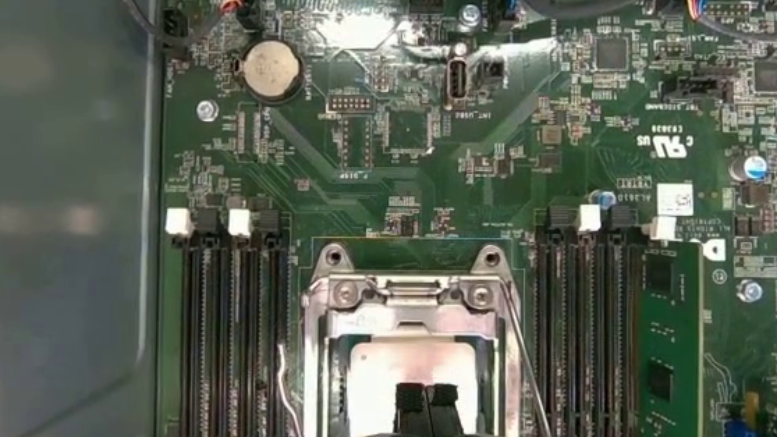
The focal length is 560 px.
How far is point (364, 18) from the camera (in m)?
0.20
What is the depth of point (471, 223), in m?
0.20
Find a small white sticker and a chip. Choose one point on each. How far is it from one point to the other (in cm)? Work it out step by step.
Small white sticker: pixel (673, 195), depth ≈ 19.8 cm
Chip: pixel (611, 49), depth ≈ 20.0 cm
Gap across the image ≈ 5.7 cm
Depth gap = 20.0 - 19.8 = 0.2 cm
Total distance = √(gap across the image² + depth gap²) = √(5.7² + 0.2²) = 5.7 cm
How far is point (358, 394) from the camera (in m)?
0.19
